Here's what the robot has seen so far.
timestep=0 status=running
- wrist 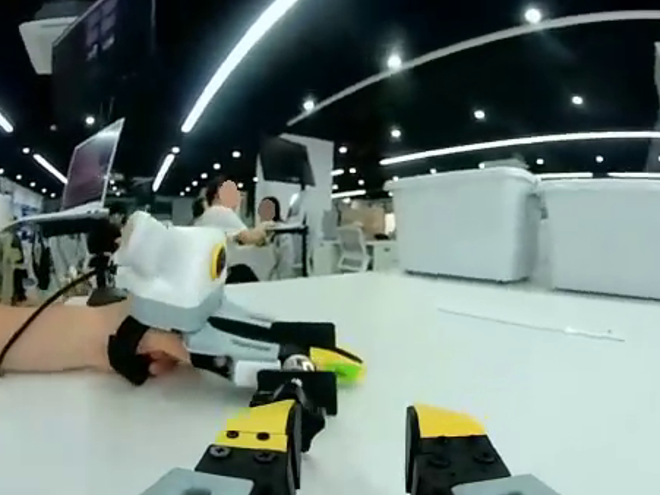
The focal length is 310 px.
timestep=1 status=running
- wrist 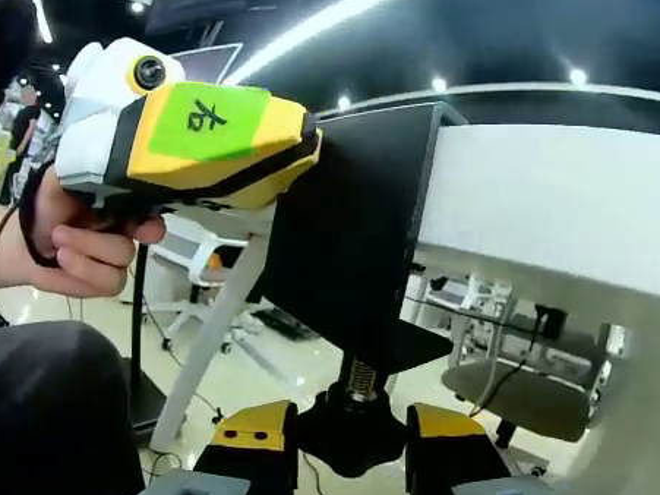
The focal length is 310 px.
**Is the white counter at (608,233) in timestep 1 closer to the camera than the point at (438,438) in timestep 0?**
Yes.

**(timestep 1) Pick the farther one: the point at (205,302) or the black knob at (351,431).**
The point at (205,302).

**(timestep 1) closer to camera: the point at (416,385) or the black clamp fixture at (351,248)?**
The black clamp fixture at (351,248).

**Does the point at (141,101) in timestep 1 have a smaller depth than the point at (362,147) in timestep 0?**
Yes.

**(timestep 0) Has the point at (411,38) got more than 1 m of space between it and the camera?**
Yes.

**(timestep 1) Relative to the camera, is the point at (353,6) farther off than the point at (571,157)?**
Yes.

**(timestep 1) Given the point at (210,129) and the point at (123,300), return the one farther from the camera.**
The point at (123,300).

